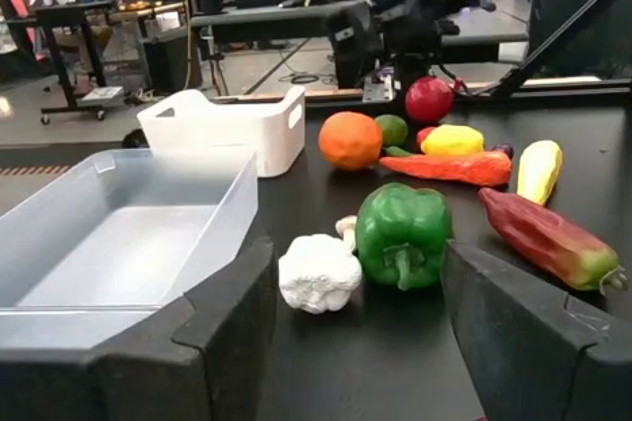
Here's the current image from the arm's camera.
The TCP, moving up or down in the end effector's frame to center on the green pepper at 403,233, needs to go 82 millimeters down.
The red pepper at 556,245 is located 270 millimeters from the end effector's fingertips.
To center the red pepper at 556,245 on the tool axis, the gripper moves 163 millimeters right and 99 millimeters down.
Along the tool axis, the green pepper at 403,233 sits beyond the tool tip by 177 millimeters.
